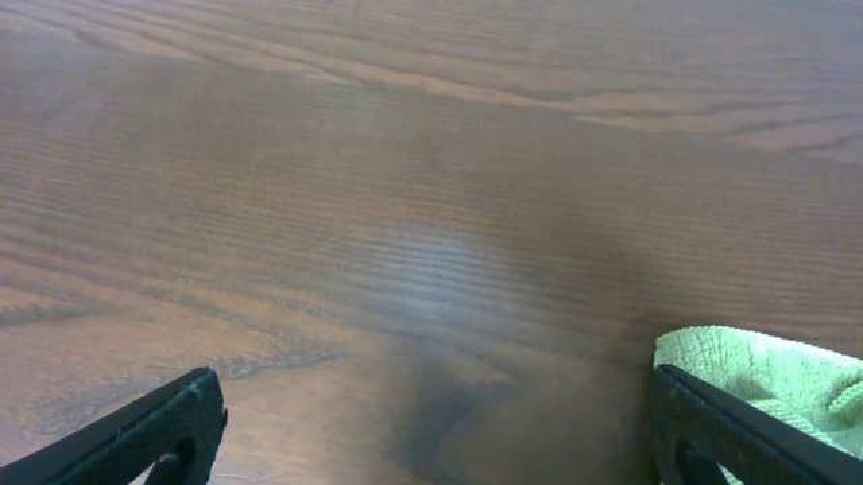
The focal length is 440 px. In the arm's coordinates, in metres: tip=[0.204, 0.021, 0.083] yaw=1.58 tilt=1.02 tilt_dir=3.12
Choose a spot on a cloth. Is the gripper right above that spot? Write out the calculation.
Cloth: pixel (789, 376)
Spot straight below the gripper: (414, 462)
Gap right in the image ≈ 0.156 m
Gap up in the image ≈ 0.032 m
Image right, in the arm's axes = (cos(yaw), sin(yaw)) = (cos(1.58), sin(1.58)) = (-0.009, 1.000)
Image up, in the arm's axes = (-sin(yaw), cos(yaw)) = (-1.000, -0.009)
Move = gap right × image right + gap up × image up = 0.156 × (-0.009, 1.000) + 0.032 × (-1.000, -0.009) = (-0.033, 0.156) m
New position = tip + move = (0.204, 0.021) + (-0.033, 0.156) = (0.171, 0.177) m
Distance to move = √((-0.033)² + 0.156²) = 0.159 m
Lined up (within 0.02 m)? 0.159 ≥ 0.02, so no
